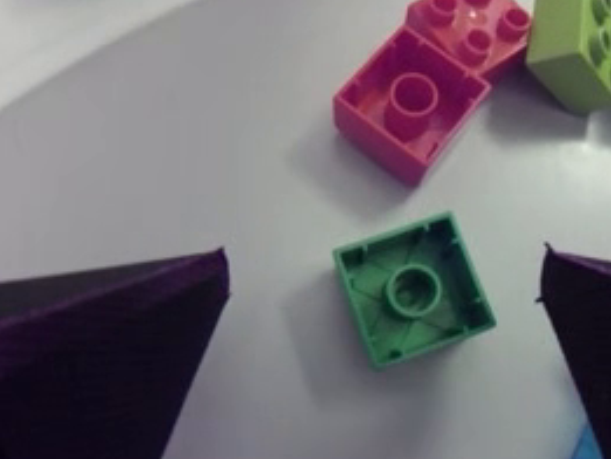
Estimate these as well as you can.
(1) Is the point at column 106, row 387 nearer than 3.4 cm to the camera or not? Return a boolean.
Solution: false
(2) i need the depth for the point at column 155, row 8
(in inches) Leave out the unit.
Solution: 6.8
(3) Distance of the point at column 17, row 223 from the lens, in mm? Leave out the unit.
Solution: 159
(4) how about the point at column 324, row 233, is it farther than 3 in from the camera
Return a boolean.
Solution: true
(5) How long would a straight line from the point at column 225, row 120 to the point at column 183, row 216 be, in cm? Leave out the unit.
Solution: 3.3
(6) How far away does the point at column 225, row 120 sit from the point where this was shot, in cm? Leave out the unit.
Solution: 16.2
